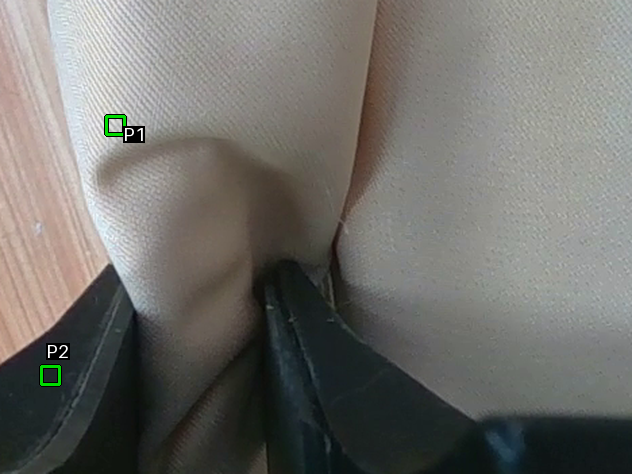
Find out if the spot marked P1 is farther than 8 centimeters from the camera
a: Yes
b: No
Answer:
a: Yes
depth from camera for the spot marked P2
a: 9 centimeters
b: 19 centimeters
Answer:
a: 9 centimeters
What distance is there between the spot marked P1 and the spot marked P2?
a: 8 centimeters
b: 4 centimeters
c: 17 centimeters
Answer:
b: 4 centimeters
